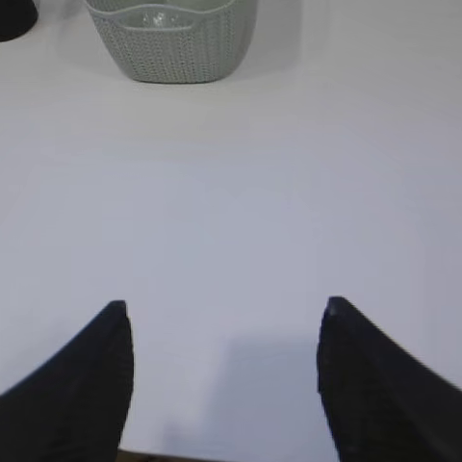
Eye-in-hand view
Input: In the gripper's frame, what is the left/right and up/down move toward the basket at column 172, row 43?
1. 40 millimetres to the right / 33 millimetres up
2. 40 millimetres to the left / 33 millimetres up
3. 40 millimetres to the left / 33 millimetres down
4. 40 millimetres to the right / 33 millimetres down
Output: 2
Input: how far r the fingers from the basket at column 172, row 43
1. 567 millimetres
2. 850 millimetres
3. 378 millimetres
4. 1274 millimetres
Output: 3
